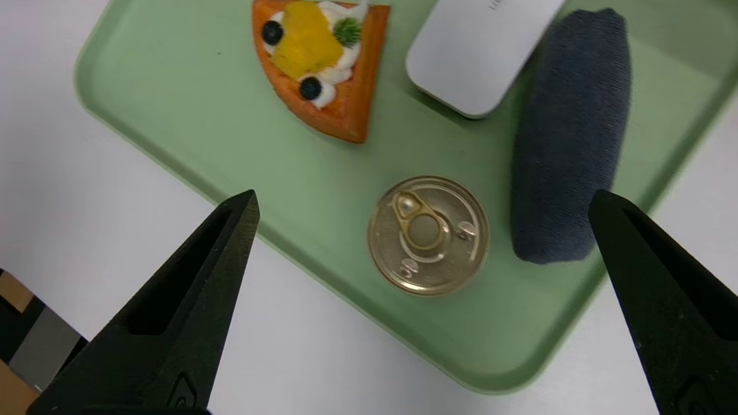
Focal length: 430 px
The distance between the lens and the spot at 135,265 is 0.315 meters.
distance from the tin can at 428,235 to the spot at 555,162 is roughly 0.074 meters
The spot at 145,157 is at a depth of 0.320 meters.
